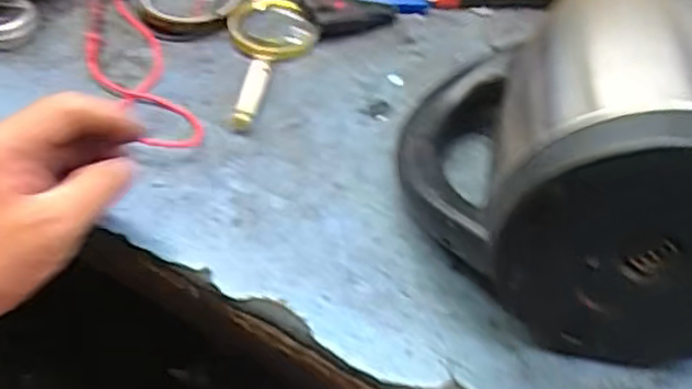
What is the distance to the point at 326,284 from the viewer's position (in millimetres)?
464

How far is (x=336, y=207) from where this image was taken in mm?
508

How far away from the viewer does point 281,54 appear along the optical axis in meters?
0.616

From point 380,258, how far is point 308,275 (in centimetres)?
4.7

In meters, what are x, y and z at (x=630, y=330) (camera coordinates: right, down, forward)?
(0.151, 0.072, 0.420)

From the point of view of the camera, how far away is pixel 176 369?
1.212 metres

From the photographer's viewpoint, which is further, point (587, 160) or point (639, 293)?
point (639, 293)

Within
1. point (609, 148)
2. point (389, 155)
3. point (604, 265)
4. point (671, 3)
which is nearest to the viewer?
point (609, 148)

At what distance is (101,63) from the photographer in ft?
1.977

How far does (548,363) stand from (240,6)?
383mm

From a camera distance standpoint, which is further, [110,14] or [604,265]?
[110,14]

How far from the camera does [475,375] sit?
1.410ft

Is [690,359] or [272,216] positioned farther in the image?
[272,216]

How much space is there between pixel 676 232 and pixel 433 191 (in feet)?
0.465

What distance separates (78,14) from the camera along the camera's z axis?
0.642m

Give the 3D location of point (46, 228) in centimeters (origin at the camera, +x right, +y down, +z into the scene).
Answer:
(-15.5, 1.7, 40.1)

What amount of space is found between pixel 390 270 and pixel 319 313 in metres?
0.054

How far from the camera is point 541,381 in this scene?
1.404 ft

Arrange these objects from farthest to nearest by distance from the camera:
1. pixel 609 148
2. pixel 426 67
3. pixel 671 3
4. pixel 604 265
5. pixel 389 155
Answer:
pixel 426 67 → pixel 389 155 → pixel 671 3 → pixel 604 265 → pixel 609 148

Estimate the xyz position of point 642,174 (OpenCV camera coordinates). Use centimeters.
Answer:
(13.0, -0.9, 34.5)

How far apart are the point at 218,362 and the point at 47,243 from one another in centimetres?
82.2

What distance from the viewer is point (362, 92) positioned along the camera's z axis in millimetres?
594

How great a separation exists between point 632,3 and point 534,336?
0.211 m
